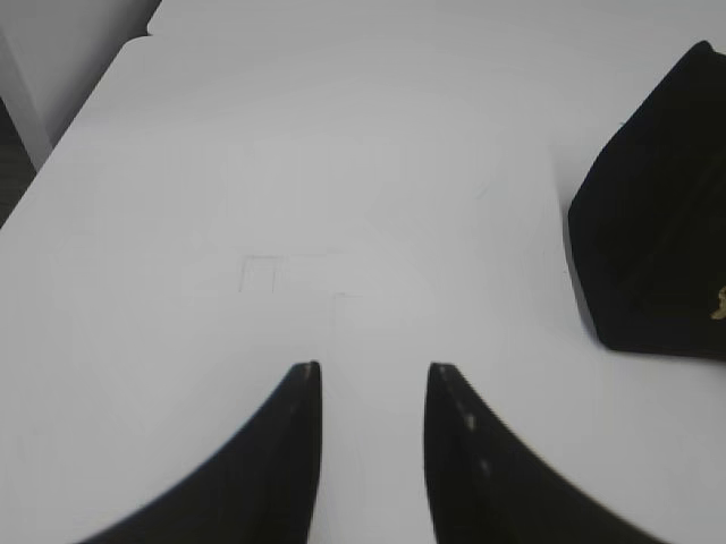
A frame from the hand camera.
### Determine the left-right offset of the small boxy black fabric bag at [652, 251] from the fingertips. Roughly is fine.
It's 18 cm to the right.

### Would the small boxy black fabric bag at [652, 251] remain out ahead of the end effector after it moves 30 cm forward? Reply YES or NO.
NO

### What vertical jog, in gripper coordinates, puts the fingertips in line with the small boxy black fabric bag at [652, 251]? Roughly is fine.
It's 5 cm down.

